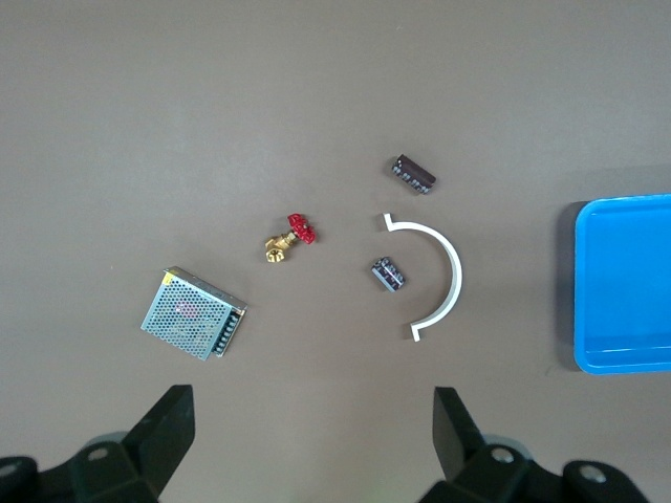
Measured at the fingertips, my distance to the red-handled brass valve @ 301,231 is 0.42 meters.
